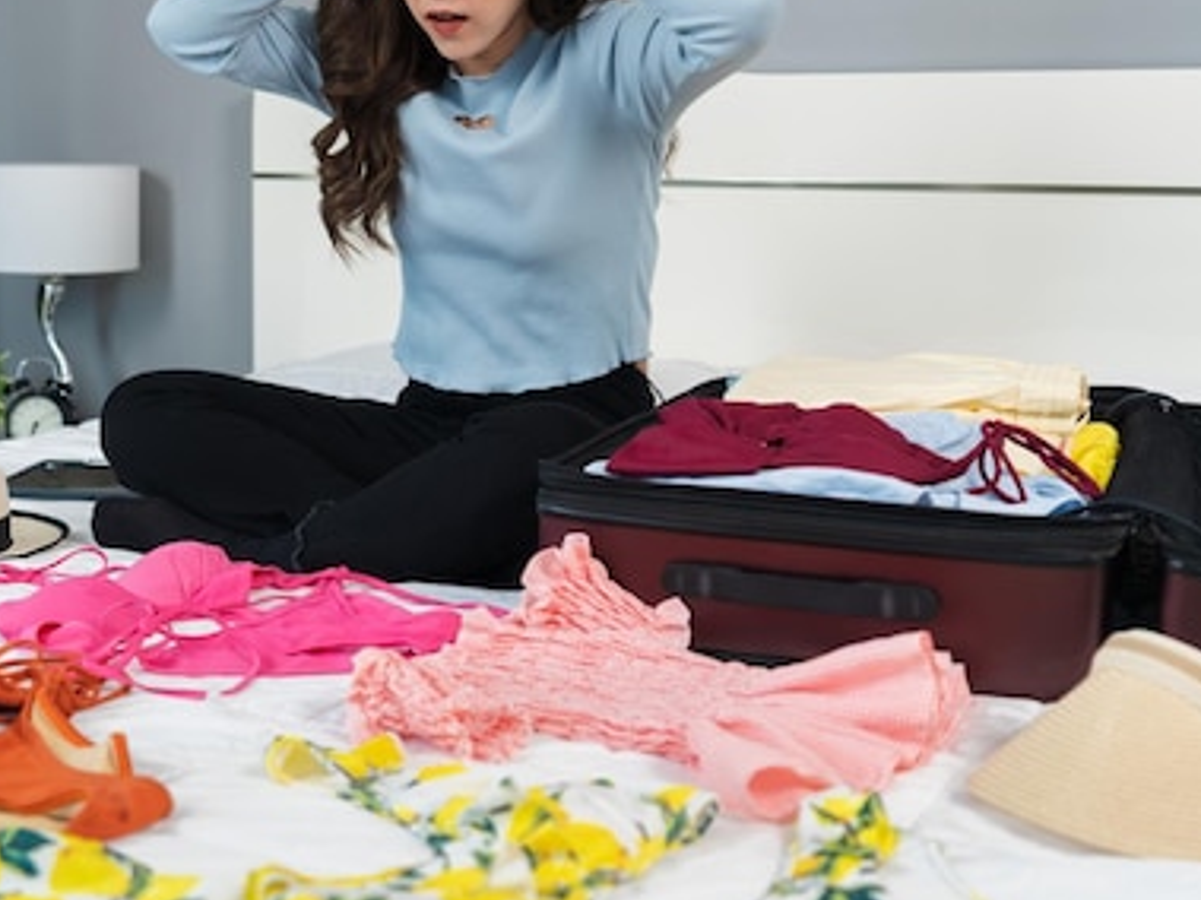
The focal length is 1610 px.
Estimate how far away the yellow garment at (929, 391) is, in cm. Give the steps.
Edges: (745, 370), (1087, 420)
Real size ≈ 33.8 cm
Size in the image = √((1087 - 745)² + (420 - 370)²) = 346 px
Distance from the camera = focal length · real size / size in the image = 1610 · 33.8 / 346 = 157.3 cm
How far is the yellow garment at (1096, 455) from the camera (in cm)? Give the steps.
Edges: (1099, 420), (1099, 491)
Real size ≈ 6.4 cm
Size in the image = 491 - 420 = 71 px
Distance from the camera = focal length · real size / size in the image = 1610 · 6.4 / 71 = 145.1 cm
